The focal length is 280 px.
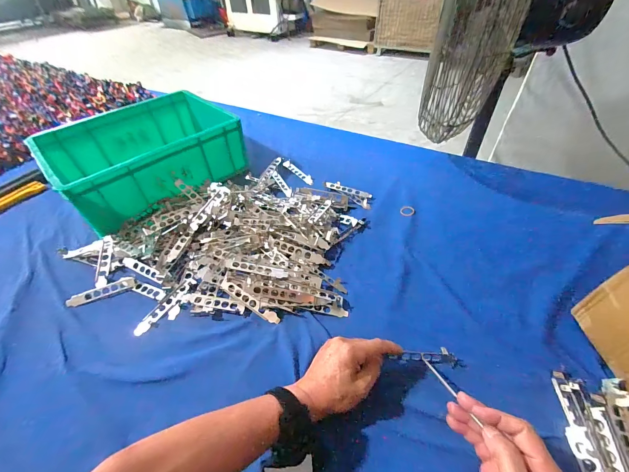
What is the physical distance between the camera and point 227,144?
2.334 feet

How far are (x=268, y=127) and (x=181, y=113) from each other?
27.4 centimetres

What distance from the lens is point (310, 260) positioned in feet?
1.78

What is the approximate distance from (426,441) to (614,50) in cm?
100.2

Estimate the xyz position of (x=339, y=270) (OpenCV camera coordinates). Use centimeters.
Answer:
(4.8, 6.5, 53.6)

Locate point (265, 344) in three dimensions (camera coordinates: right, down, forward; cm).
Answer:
(-7.8, 17.2, 44.7)

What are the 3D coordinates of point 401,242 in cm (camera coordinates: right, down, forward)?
(17.9, 1.3, 58.1)

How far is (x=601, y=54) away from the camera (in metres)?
0.72

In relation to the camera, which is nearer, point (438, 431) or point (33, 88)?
point (438, 431)

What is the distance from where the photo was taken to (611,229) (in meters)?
0.52

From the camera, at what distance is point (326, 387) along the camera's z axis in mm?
340

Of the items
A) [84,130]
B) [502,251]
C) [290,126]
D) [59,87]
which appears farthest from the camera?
[59,87]

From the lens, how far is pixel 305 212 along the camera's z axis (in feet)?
2.00

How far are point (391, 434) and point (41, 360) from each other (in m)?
0.54

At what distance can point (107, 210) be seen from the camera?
0.59m

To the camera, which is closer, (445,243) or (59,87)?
(445,243)

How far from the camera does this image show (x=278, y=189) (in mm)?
723

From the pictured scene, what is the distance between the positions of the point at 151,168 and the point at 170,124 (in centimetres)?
32.3

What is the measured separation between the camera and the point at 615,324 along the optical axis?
37.4 cm

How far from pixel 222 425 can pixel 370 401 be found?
0.20 metres

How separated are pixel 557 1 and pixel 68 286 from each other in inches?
41.64

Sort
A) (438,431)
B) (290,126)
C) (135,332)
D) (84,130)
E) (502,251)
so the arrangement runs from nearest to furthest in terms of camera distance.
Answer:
1. (438,431)
2. (135,332)
3. (502,251)
4. (84,130)
5. (290,126)

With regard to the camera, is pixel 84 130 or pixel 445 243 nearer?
pixel 445 243
